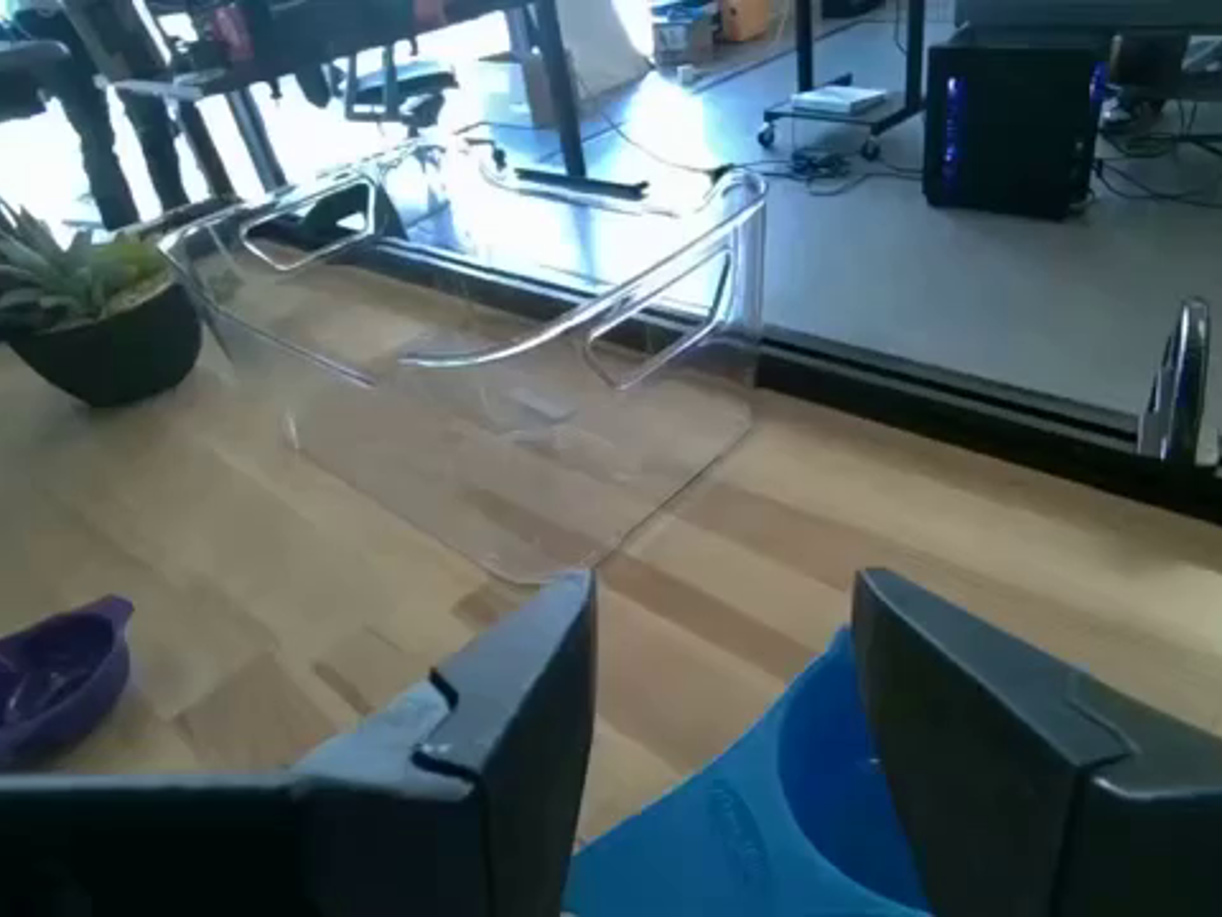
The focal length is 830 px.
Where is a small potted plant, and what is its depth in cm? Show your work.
Pixel: (85, 301)
Edges: (11, 345), (84, 232)
Span in the image = sqrt((84 - 11)^2 + (345 - 232)^2) = 135 px
Real span: about 7.3 cm
Distance = focal length * real span / span in the image = 830 * 7.3 / 135 = 44.9 cm
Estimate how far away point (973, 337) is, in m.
2.133
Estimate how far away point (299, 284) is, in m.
0.613
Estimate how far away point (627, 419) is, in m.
0.309
